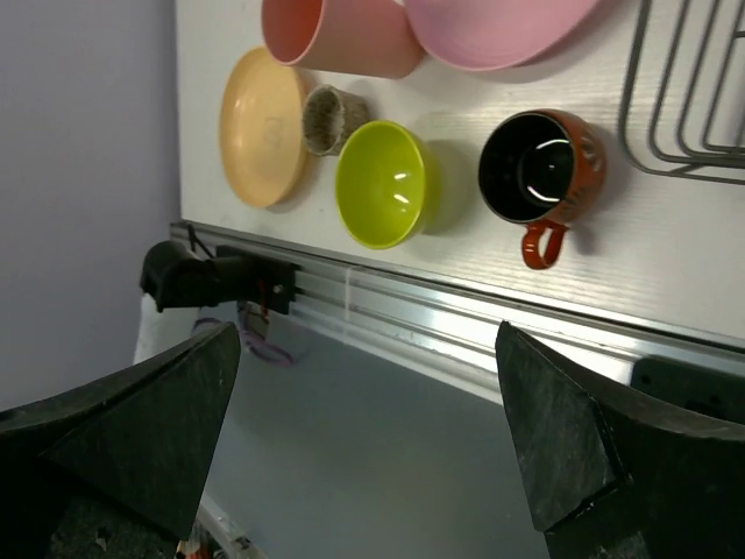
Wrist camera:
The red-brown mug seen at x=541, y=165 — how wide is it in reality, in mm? Somewhere near 82 mm.
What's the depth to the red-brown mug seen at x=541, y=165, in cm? I'd say 33.6 cm.
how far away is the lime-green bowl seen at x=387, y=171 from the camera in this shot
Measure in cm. Roughly 44.4 cm from the viewpoint.
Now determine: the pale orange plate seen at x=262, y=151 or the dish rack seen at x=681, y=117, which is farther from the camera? The pale orange plate is farther.
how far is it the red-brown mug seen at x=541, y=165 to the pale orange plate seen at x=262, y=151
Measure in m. Roughly 0.403 m.
